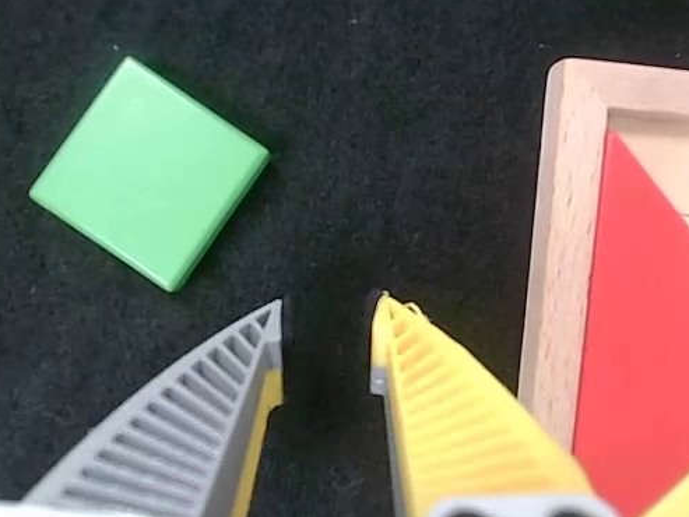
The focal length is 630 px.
Of the point at 140,492 and the green square @ 148,172, the one farther from the camera is the green square @ 148,172.
The Euclidean distance from the point at 243,355 to the green square @ 148,172 measures 0.04 m.
The estimated distance from the point at 214,39 to the point at 122,481 is 0.09 m.
The point at 98,13 sits 0.13 m from the camera.
From the viewpoint of this photo, the point at 214,39 is 0.13 m away.
The point at 122,481 appears at a camera distance of 0.08 m.
